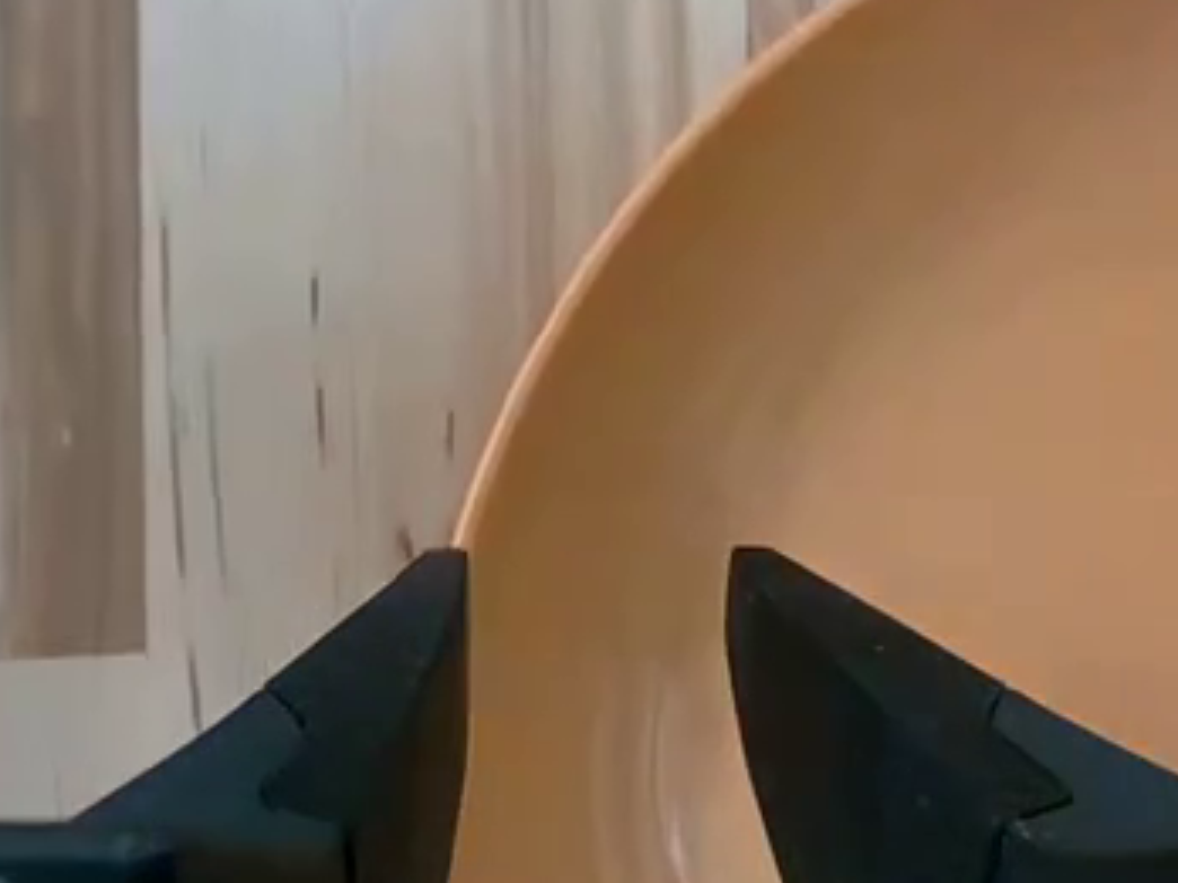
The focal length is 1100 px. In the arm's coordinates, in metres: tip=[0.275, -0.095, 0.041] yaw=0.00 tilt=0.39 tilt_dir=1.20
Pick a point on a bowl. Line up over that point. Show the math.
Bowl: at (1071, 319)
Going straight down, the gripper lands at: (555, 566)
Error right in the picture ≈ 0.085 m
Error up in the picture ≈ 0.034 m
Picture right, in the arm's axes = (cos(yaw), sin(yaw)) = (cos(0.00), sin(0.00)) = (1.000, 0.000)
Picture up, in the arm's axes = (-sin(yaw), cos(yaw)) = (0.000, 1.000)
Move = error right × picture right + error up × picture up = 0.085 × (1.000, 0.000) + 0.034 × (0.000, 1.000) = (0.085, 0.034) m
New position = tip + move = (0.275, -0.095) + (0.085, 0.034) = (0.360, -0.061) m
Length of the move = √(0.085² + 0.034²) = 0.092 m
Lined up to begin with (within 0.02 m)? 0.092 ≥ 0.02, so no
